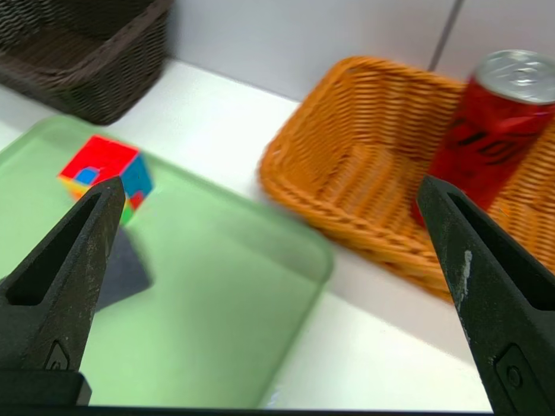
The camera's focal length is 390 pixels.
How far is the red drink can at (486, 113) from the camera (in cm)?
24.2
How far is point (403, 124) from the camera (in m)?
0.38
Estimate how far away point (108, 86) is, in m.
0.42
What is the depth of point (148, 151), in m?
0.44
